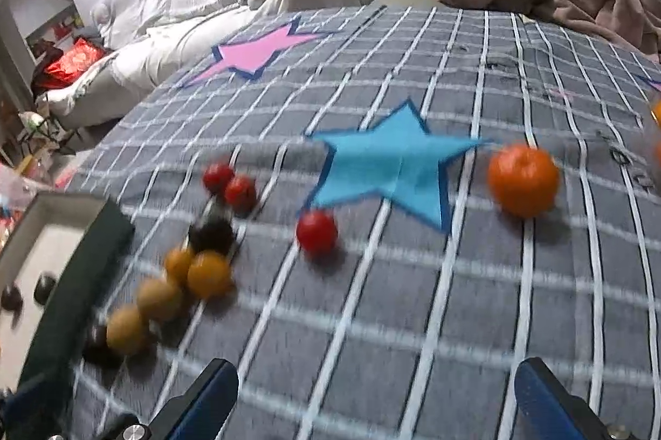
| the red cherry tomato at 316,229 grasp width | 2.0 cm |
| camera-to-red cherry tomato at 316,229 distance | 15.6 cm |
